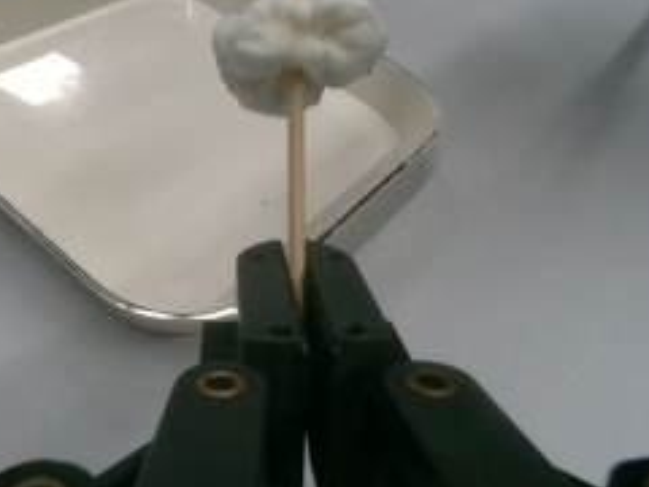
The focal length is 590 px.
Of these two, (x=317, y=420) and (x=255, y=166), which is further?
(x=255, y=166)

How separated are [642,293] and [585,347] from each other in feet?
0.129

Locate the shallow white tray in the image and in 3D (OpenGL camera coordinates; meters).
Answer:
(63, 96), at (-0.091, 0.052, -0.195)

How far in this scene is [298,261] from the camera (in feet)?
0.324

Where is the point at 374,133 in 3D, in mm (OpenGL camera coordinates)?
(18, 42, -231)

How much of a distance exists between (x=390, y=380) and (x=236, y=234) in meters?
0.114

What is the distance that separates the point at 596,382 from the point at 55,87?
7.81 inches

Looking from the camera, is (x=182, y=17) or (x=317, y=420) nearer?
(x=317, y=420)

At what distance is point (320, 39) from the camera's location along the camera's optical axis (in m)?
0.100

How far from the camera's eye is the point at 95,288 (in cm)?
13.4

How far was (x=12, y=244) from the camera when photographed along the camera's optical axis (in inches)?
6.06

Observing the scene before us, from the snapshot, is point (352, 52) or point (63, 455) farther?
point (63, 455)

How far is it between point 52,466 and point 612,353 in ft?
0.591

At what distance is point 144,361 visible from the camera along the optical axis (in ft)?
0.474

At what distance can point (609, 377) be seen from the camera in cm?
18.9

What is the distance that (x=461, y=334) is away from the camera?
18.2 centimetres

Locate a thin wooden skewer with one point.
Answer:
(296, 190)

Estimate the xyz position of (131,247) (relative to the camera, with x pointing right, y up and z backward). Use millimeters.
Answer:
(-56, -1, -164)

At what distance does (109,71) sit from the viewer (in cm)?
21.0
